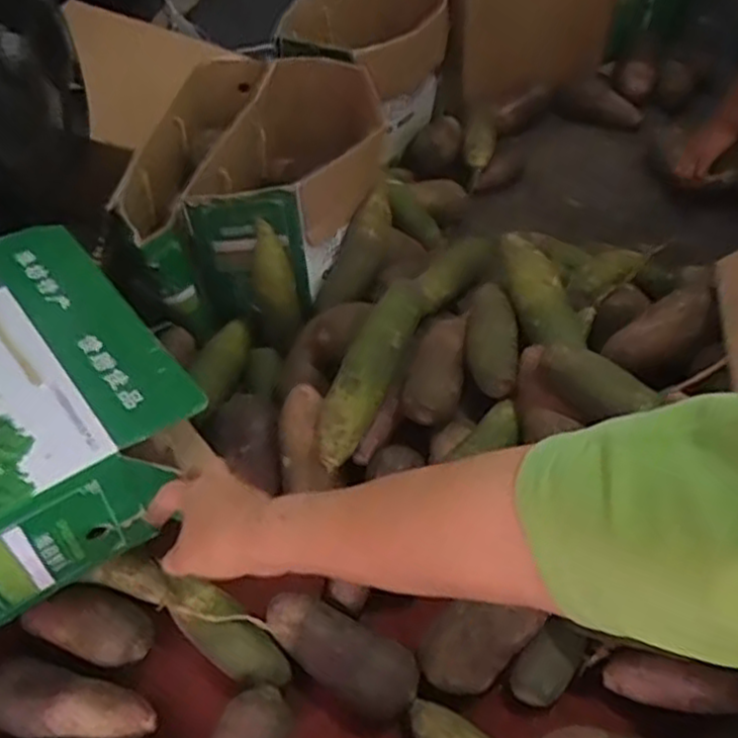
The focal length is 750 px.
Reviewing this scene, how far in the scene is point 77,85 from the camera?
0.970m

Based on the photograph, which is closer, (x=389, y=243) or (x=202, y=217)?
(x=202, y=217)

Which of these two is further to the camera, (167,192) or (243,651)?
(167,192)

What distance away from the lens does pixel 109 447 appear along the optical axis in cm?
65.2

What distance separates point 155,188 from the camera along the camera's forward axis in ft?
3.268

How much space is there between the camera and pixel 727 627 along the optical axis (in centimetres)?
24.8

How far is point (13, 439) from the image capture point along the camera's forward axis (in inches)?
25.68

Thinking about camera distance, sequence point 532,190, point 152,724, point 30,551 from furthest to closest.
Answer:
point 532,190, point 152,724, point 30,551

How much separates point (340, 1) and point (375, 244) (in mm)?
738

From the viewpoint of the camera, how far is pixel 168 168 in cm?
104.3

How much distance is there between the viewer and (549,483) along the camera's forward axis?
31.5 cm

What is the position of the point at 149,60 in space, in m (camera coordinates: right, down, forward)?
(-0.419, -0.589, 1.426)

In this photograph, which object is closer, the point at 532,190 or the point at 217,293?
the point at 217,293

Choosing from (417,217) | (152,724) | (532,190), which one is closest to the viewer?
(152,724)

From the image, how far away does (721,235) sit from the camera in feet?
4.410

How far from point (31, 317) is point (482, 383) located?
1.548 feet

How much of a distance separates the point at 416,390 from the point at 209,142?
54.3 centimetres

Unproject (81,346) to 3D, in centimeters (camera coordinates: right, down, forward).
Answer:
(-28.0, -2.2, 72.9)

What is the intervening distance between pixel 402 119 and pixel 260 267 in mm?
498

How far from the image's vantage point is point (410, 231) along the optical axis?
114.8cm

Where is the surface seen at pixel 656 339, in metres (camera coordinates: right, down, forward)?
(0.295, -0.031, 0.768)

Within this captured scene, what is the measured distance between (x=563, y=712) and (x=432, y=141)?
0.942m

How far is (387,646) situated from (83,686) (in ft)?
0.967
